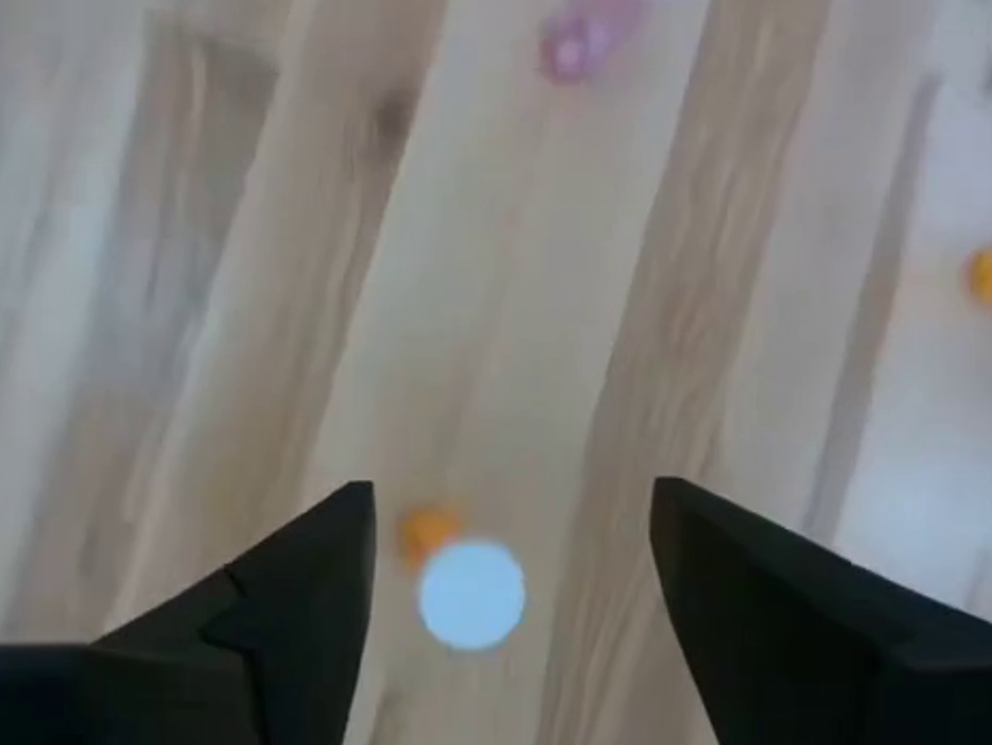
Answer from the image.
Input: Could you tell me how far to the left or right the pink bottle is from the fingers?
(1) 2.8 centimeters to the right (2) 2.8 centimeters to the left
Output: (1) 2.8 centimeters to the right
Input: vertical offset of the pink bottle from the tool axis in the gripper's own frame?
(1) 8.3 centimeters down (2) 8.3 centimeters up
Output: (2) 8.3 centimeters up
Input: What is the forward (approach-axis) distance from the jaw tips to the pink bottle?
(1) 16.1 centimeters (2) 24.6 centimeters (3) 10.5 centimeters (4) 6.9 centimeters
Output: (1) 16.1 centimeters
